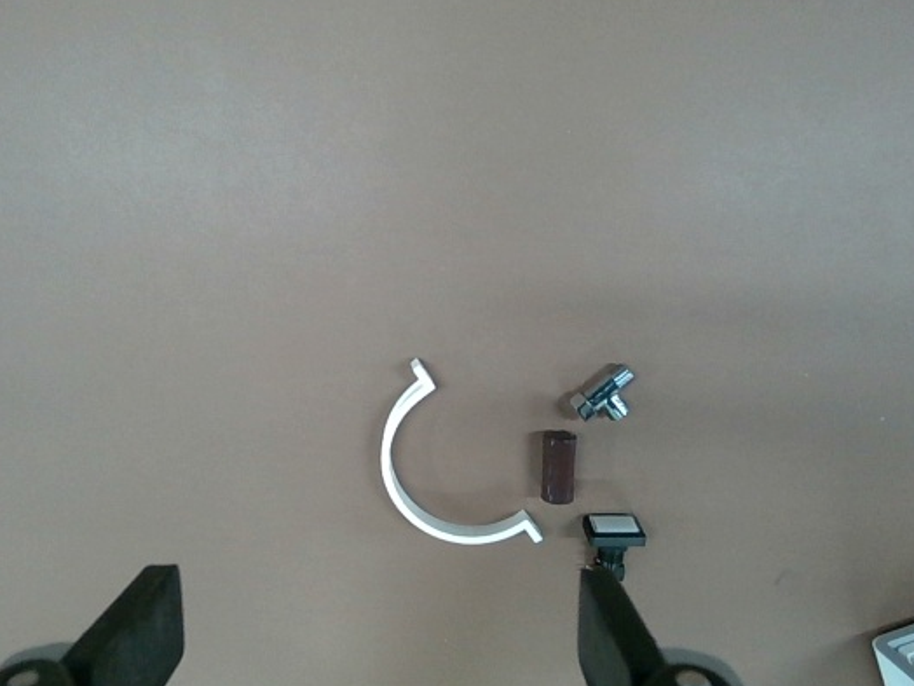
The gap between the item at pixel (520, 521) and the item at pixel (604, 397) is 9 centimetres.
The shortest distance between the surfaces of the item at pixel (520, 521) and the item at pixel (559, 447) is 2 centimetres.
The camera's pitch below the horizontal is 79°.
